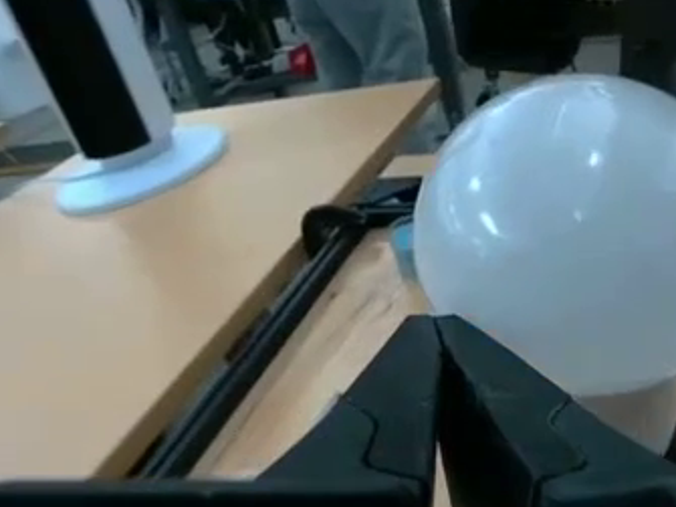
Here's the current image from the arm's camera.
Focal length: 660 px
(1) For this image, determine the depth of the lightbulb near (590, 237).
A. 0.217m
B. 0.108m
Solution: B.
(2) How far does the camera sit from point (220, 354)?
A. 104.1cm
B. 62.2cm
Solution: B.
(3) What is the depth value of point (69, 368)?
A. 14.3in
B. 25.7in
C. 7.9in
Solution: B.
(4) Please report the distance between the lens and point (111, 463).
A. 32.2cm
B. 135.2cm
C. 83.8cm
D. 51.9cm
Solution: D.
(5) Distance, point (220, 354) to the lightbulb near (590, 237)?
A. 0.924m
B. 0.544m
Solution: B.
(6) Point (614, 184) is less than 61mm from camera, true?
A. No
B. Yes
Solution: A.
